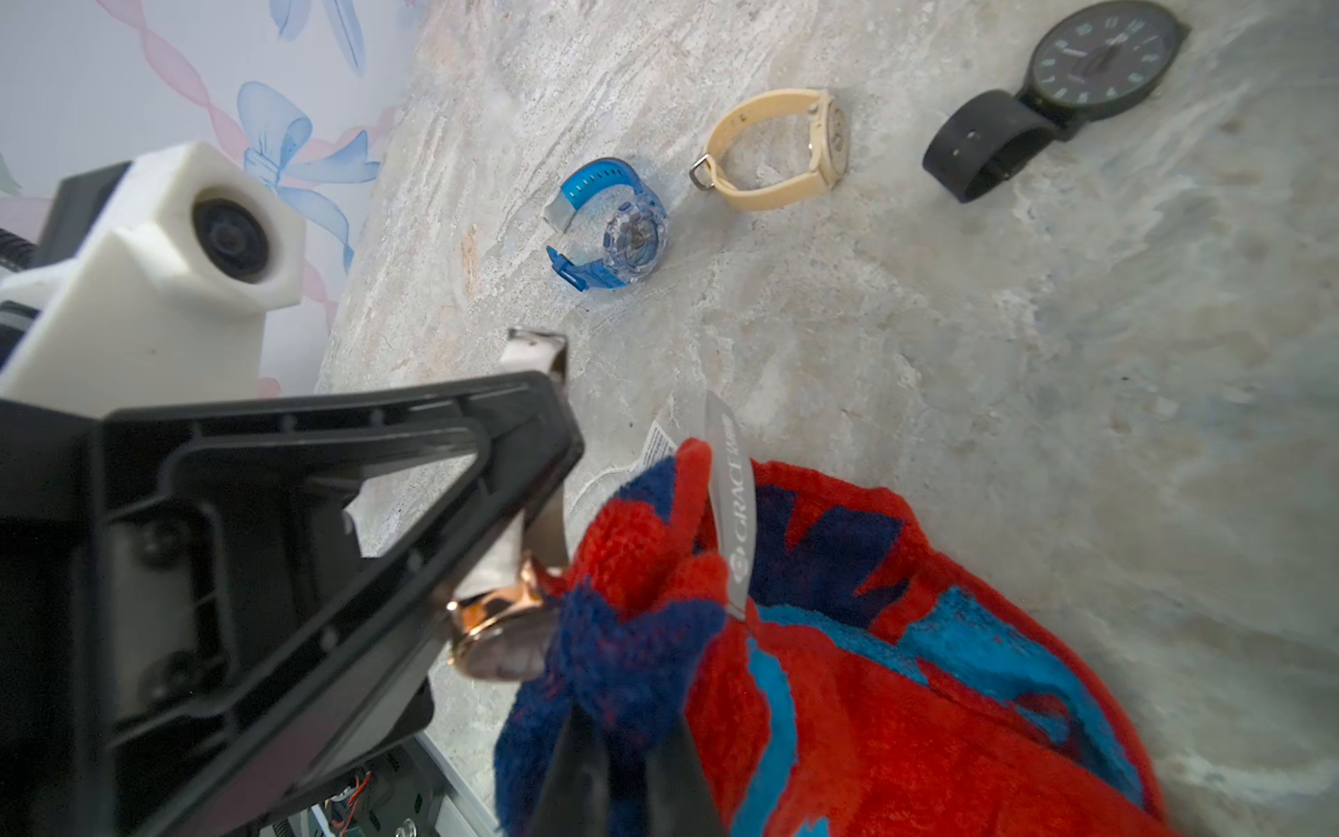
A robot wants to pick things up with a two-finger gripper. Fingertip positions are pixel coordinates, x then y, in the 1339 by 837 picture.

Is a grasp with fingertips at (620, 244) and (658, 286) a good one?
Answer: Yes

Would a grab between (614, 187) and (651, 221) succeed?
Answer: No

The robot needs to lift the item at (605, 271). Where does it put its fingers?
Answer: [[558, 288], [656, 167]]

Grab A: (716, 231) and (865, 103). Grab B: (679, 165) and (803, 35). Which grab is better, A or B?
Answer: A

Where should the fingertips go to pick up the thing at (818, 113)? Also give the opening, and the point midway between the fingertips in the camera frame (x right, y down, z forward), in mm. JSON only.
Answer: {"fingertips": [[735, 234], [808, 84]], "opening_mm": 74, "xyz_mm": [65, -120, 233]}

